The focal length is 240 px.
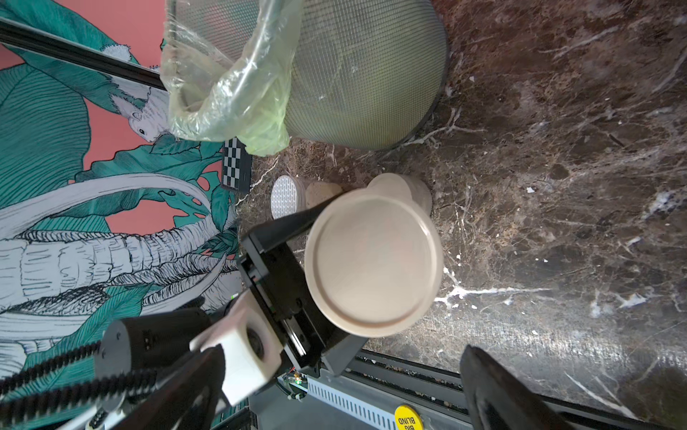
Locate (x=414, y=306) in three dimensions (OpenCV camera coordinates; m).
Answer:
(0.041, 0.044, 0.134)

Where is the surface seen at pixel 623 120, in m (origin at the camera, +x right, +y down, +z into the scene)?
(0.281, -0.093, 0.238)

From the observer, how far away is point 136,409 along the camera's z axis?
0.207ft

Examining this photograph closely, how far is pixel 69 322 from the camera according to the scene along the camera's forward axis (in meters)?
0.55

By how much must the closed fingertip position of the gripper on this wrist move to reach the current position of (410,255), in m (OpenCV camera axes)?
(0.039, -0.033, 0.040)

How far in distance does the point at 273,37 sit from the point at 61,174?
74.6cm

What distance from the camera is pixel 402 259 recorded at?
0.448 ft

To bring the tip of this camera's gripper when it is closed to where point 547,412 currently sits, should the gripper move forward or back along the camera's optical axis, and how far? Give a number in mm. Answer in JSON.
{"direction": "back", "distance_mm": 32}

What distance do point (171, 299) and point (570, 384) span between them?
0.86 meters

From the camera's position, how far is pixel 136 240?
65.4cm

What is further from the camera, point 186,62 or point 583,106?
point 186,62

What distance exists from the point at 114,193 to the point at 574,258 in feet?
3.08

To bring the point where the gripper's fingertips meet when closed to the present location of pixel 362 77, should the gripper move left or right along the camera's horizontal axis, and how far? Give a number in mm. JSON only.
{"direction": "right", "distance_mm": 22}

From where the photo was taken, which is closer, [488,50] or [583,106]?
[583,106]

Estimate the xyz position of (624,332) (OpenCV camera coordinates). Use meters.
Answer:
(0.287, 0.104, 0.242)

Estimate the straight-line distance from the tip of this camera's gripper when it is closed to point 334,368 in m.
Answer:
0.10

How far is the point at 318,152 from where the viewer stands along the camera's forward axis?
53.4 cm

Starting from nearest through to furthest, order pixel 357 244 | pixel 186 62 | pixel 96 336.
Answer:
pixel 357 244
pixel 186 62
pixel 96 336

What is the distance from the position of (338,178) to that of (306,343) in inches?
13.99

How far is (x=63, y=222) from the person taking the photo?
22.08 inches

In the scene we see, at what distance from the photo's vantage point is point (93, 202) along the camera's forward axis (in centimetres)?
60.3

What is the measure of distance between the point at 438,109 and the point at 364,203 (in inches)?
11.50

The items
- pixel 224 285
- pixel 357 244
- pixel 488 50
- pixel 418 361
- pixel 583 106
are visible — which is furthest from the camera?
pixel 224 285

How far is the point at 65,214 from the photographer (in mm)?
565

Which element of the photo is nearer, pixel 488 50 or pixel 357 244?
pixel 357 244

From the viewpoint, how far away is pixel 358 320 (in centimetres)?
14.2

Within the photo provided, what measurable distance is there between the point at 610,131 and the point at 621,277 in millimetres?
139
